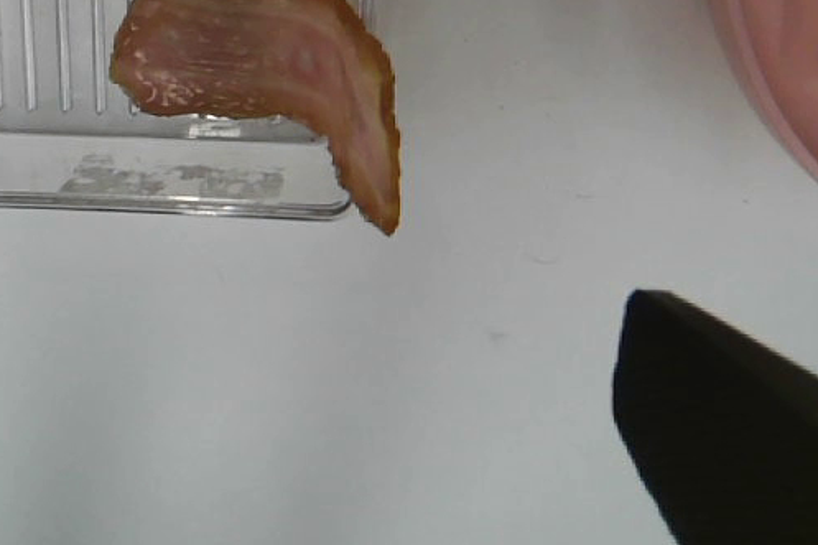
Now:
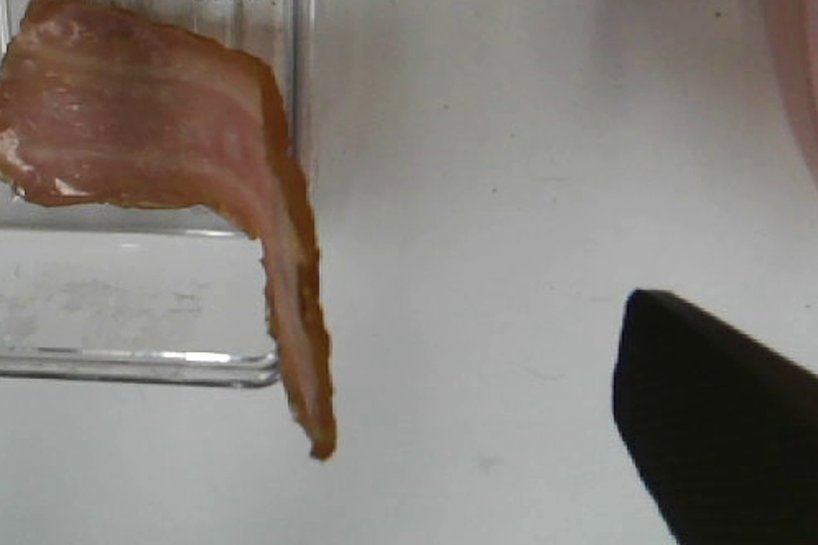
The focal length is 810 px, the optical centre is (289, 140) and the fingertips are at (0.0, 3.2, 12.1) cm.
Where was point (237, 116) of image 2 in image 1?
[312, 37]
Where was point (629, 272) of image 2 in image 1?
[608, 174]
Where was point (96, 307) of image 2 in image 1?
[204, 178]
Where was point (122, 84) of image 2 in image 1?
[223, 19]
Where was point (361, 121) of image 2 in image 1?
[401, 51]
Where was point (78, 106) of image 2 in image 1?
[187, 36]
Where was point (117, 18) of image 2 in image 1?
out of view
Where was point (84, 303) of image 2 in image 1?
[195, 176]
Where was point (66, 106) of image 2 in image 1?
[178, 36]
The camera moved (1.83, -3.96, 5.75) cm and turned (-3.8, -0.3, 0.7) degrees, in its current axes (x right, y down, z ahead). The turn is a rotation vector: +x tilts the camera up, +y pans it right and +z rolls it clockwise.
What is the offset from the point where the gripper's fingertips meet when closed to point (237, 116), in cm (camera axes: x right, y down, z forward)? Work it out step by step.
Match in image 1: (312, 37)
Lens distortion: small
Without the rotation = (312, 37) rotated by (3.8, 0.3, -0.7) degrees = (315, -18)
Shift in y = -18 - 116 = -134 px
Pixels from centre = -18 - 140 = -158 px
Depth = (focal length × move down - pixels from centre × move ahead) / shift = (810 × (-3.96) - (-158) × 5.75) / (-134) = (-3207.6 - (-908.5)) / (-134) = -2299.1 / (-134) = 17.2 cm
Right of the camera = (x - centre x) × depth / focal length = (237 - 289) × 17.2 / 810 = -1.1 cm
Down from the camera = (y - centre y) × depth / focal length = (116 - 140) × 17.2 / 810 = -0.5 cm
From the fingertips = (right, down, depth) - fingertips = (-1.1, -0.5, 17.2) - (0.0, 3.2, 12.1) = (-1.1, -3.7, 5.1) cm
Would the fingertips close on that exact spot? no
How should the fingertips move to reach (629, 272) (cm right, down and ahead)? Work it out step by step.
Match in image 1: (608, 174)
Lens distortion: small
Without the rotation = (608, 174) rotated by (3.8, 0.3, -0.7) degrees = (613, 116)
Shift in y = 116 - 272 = -156 px
Pixels from centre = 116 - 140 = -24 px
Depth = (focal length × move down - pixels from centre × move ahead) / shift = (810 × (-3.96) - (-24) × 5.75) / (-156) = (-3207.6 - (-138)) / (-156) = -3069.6 / (-156) = 19.7 cm
Right of the camera = (x - centre x) × depth / focal length = (629 - 289) × 19.7 / 810 = 8.3 cm
Down from the camera = (y - centre y) × depth / focal length = (272 - 140) × 19.7 / 810 = 3.2 cm
From the fingertips = (right, down, depth) - fingertips = (8.3, 3.2, 19.7) - (0.0, 3.2, 12.1) = (8.3, 0.0, 7.6) cm
Would the fingertips close on that exact spot? no
